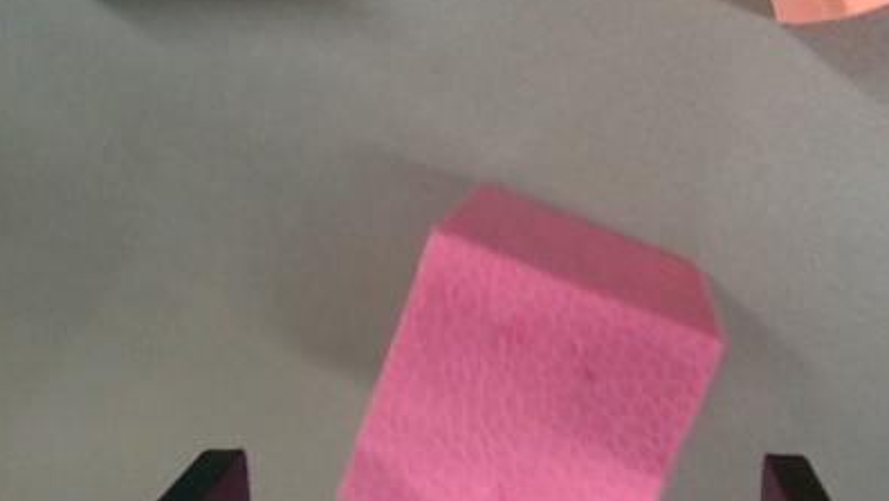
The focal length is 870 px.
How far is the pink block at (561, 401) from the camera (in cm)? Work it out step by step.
Actual size ≈ 5.8 cm
Opposite edges: (396, 338), (678, 447)
Size in pixels = √((678 - 396)² + (447 - 338)²) = 302 px
Depth = focal length · actual size / size in pixels = 870 · 5.8 / 302 = 16.7 cm
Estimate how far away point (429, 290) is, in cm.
16.5
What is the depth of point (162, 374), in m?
0.233
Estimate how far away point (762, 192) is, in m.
0.218
